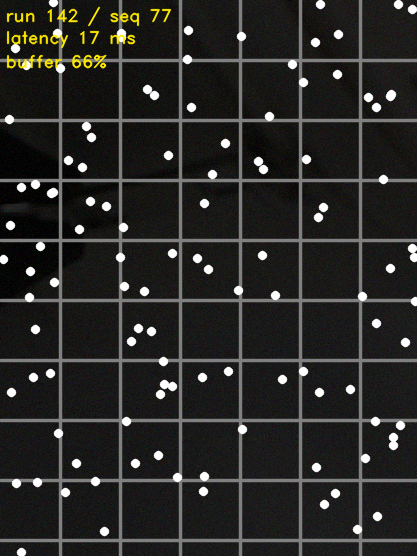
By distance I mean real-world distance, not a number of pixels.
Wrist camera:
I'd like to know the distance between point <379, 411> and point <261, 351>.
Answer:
50 mm
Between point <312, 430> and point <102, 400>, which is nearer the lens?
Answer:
Point <102, 400>
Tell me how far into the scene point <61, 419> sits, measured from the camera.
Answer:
213 mm
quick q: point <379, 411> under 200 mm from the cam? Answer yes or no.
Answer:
No
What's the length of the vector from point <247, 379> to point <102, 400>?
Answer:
49 mm
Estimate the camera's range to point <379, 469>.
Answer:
267 mm
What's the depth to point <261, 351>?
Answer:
251 mm
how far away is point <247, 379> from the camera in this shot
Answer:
246 mm
